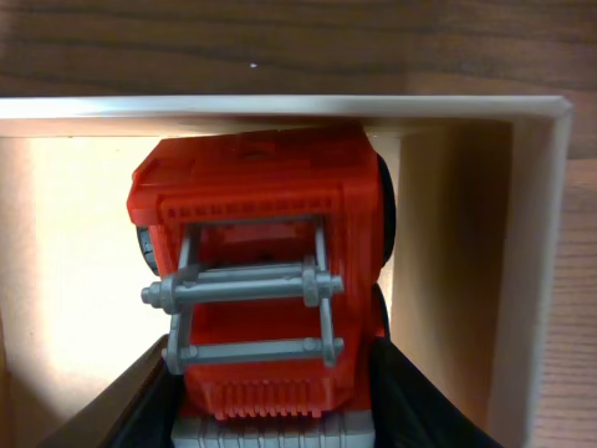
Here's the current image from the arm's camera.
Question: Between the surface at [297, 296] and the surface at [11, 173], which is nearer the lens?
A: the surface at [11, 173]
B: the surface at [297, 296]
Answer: B

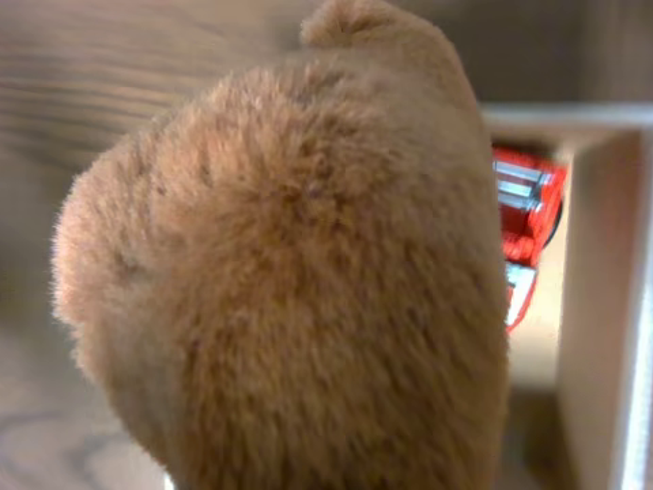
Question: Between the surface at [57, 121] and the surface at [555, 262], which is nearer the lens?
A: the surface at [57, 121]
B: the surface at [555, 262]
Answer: B

